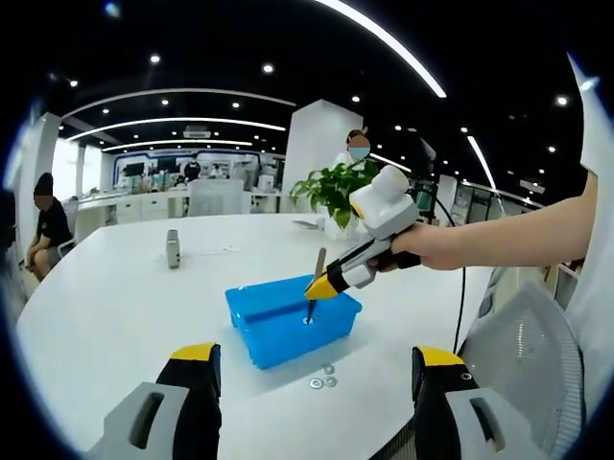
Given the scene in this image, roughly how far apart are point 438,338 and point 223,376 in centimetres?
33.9

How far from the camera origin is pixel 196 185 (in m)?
1.307

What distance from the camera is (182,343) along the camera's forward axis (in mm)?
210

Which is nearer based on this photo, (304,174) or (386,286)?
(386,286)

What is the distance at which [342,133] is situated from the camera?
270.3 centimetres

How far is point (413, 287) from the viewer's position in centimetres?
47.3

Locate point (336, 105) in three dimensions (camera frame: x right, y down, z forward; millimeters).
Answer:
(264, -2173, 2486)

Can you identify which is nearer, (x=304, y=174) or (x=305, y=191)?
(x=305, y=191)

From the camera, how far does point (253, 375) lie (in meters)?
0.197

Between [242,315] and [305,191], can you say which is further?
[305,191]

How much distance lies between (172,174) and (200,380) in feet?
16.650

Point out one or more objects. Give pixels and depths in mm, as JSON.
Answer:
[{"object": "tweezers", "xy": [311, 305], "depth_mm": 284}]

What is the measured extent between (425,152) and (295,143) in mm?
2049

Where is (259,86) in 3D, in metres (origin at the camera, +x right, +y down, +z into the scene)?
(-0.932, -2.570, 2.315)

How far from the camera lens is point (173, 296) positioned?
0.300 meters

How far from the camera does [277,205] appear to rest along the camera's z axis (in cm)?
357.7

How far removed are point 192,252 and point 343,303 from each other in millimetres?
452

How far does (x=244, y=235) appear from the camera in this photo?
2.348 feet
